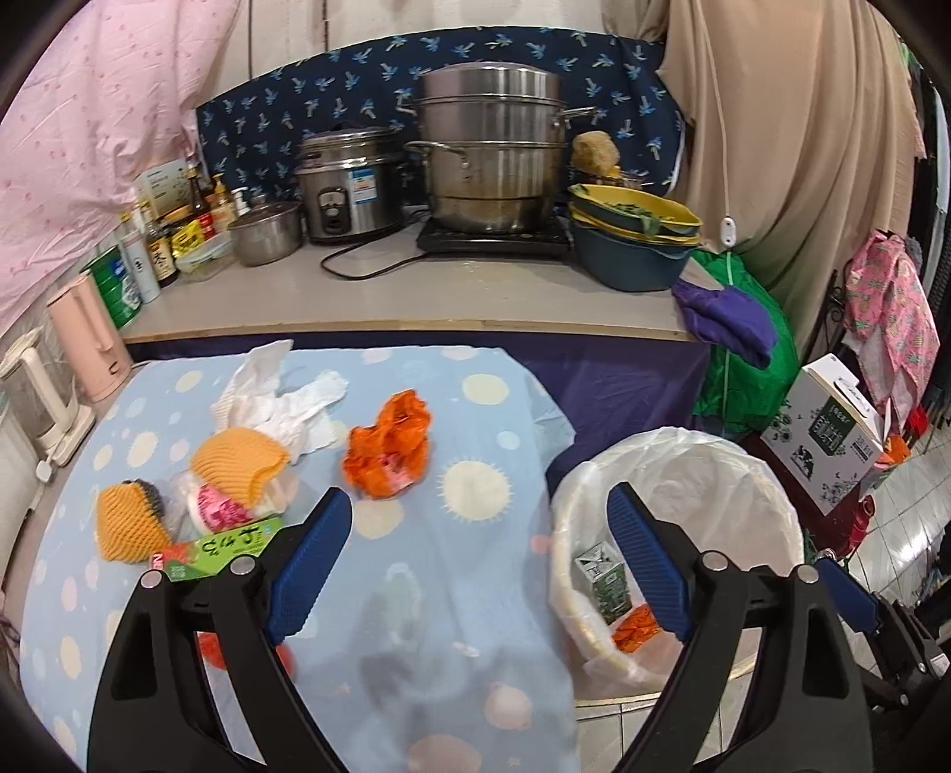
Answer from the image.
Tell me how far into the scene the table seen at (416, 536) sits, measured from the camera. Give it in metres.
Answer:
0.285 metres
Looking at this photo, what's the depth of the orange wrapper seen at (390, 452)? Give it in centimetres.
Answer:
30.6 centimetres
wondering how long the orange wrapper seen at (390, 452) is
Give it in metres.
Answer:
0.093 metres
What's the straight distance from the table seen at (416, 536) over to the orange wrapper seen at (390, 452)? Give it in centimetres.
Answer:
7.5 centimetres
